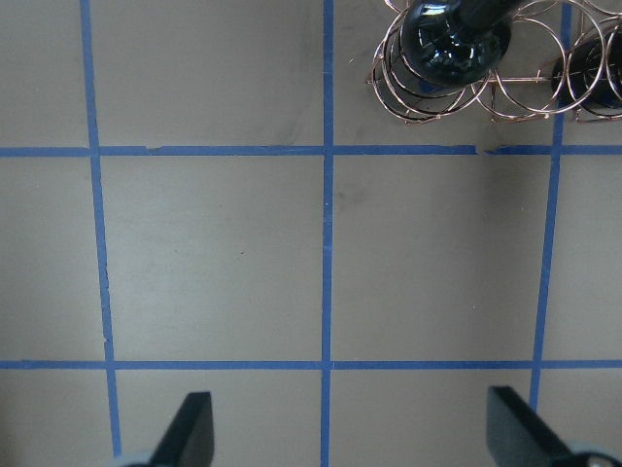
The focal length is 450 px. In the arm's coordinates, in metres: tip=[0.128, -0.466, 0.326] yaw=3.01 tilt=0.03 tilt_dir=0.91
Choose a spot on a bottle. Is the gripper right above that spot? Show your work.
Bottle: at (452, 41)
Spot straight below the gripper: (329, 252)
Offset right in the image ≈ 0.074 m
Offset up in the image ≈ 0.162 m
Image right, in the arm's axes = (cos(yaw), sin(yaw)) = (cos(3.01), sin(3.01)) = (-0.991, 0.131)
Image up, in the arm's axes = (-sin(yaw), cos(yaw)) = (-0.131, -0.991)
Move = offset right · image right + offset up · image up = 0.074 · (-0.991, 0.131) + 0.162 · (-0.131, -0.991) = (-0.095, -0.151) m
Target = tip + move = (0.128, -0.466) + (-0.095, -0.151) = (0.033, -0.617) m
Distance to move = √((-0.095)² + (-0.151)²) = 0.178 m
Lined up (within 0.02 m)? 0.178 ≥ 0.02, so no
